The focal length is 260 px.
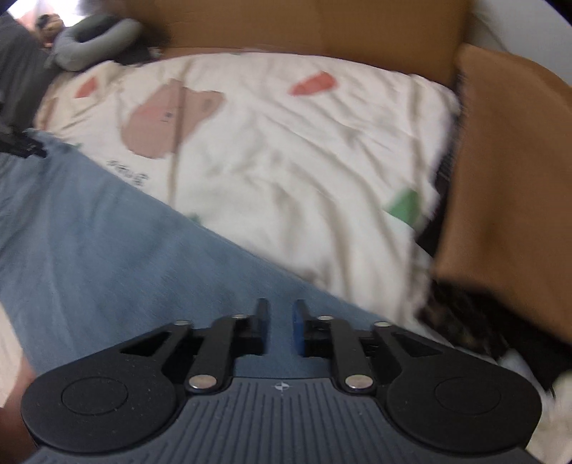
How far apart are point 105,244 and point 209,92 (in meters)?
0.274

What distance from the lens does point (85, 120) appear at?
16.09 inches

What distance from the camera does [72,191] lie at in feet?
0.965

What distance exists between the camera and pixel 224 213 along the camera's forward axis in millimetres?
249

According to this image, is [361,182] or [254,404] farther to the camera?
[361,182]

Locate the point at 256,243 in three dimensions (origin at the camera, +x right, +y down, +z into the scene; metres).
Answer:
(-0.023, 0.002, 0.226)

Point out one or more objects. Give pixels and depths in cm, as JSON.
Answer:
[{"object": "denim", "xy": [89, 232], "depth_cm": 25.5}]

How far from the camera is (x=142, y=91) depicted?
406mm

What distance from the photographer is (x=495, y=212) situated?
0.120 metres

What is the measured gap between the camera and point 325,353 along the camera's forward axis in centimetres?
9.2

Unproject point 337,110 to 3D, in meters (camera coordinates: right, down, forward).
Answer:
(0.068, -0.165, 0.303)

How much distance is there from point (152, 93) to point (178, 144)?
198 millimetres

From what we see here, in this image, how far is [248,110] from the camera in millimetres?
322

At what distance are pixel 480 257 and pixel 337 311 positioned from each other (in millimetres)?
106

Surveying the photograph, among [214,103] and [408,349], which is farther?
[214,103]

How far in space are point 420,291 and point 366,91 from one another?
277mm

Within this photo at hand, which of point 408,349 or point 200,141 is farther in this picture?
point 200,141

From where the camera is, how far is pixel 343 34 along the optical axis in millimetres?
337
